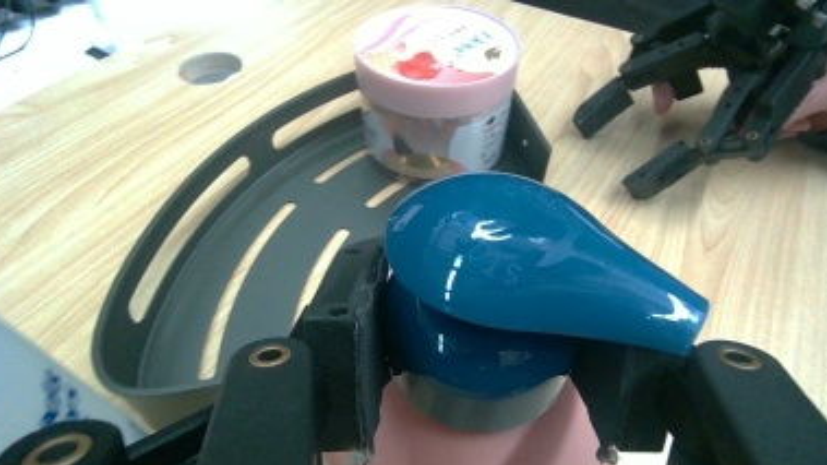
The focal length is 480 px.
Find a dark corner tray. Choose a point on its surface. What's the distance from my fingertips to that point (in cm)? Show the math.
Where the fingertips would meet: pixel (472, 293), depth: about 11.4 cm
Dark corner tray: pixel (147, 350), depth: about 22.0 cm
Forward = object depth - fingertip depth = 22.0 - 11.4 = 10.6 cm
Right of the fingertips: about -14.3 cm
Down from the fingertips: about 3.4 cm
Straight-line distance = sqrt(forward^2 + right^2 + down^2) = sqrt(10.6^2 + (-14.3)^2 + 3.4^2) = 18.1 cm
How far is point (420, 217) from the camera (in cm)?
8.7
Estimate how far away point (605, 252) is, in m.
0.078
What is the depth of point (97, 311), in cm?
23.8
